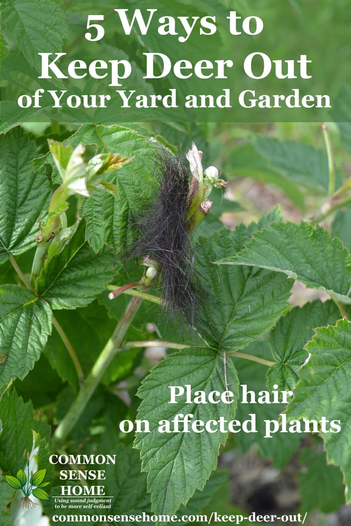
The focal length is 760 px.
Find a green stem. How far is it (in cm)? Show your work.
Location: (97, 371)
Endpoints: (57, 440), (139, 297)
Size in the image = √((139 − 57)² + (440 − 297)²) = 165 px
Physical size ≈ 8.5 cm
Depth = focal length × physical size ÷ size in the image = 760 × 8.5 ÷ 165 = 39.2 cm
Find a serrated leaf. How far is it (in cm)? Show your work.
Location: (181, 449)
Endpoints: (163, 513), (197, 349)
Size in the image = √((197 − 163)² + (513 − 349)²) = 167 px
Physical size ≈ 7.7 cm
Depth = focal length × physical size ÷ size in the image = 760 × 7.7 ÷ 167 = 35.0 cm
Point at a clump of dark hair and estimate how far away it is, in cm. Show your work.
Location: (170, 236)
Endpoints: (164, 148), (176, 317)
Size in the image = √((176 − 164)² + (317 − 148)²) = 169 px
Physical size ≈ 7.8 cm
Depth = focal length × physical size ÷ size in the image = 760 × 7.8 ÷ 169 = 35.1 cm
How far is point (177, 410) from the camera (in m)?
0.352
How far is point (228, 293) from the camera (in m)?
0.379
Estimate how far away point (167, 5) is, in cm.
41.6
